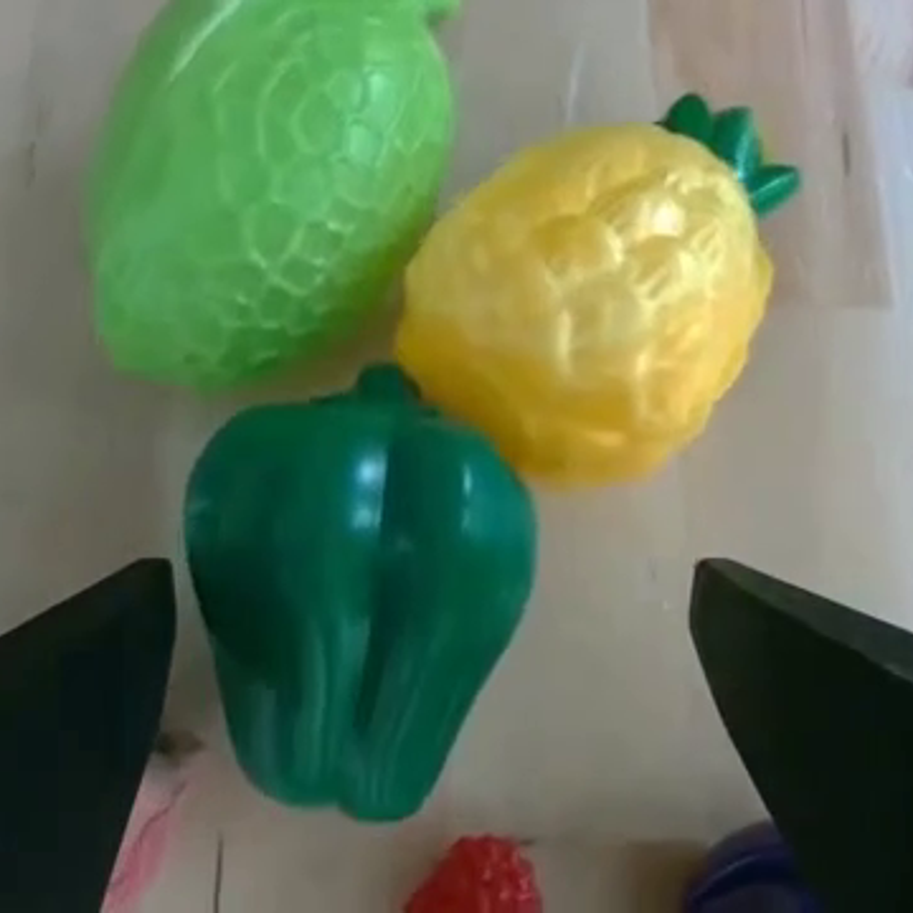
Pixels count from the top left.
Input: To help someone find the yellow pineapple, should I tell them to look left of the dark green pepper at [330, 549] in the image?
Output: no
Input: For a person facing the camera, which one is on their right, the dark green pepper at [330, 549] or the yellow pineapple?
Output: the dark green pepper
